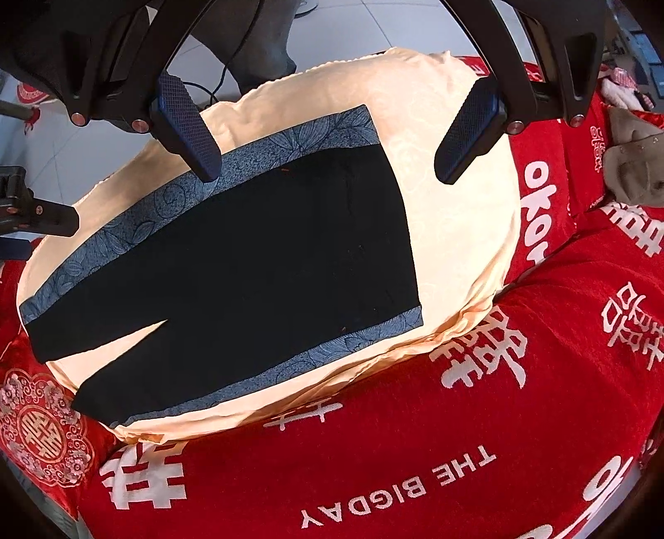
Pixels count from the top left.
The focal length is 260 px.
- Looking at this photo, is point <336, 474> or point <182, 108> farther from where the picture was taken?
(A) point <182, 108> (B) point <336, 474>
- B
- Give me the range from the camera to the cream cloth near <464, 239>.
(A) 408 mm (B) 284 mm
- A
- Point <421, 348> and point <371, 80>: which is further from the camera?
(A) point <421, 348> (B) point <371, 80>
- A
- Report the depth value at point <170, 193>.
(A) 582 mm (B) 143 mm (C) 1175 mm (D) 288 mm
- D
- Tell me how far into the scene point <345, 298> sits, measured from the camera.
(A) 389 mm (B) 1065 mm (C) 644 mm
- A
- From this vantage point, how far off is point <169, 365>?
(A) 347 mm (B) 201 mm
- A
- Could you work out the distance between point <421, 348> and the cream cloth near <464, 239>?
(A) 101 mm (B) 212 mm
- B
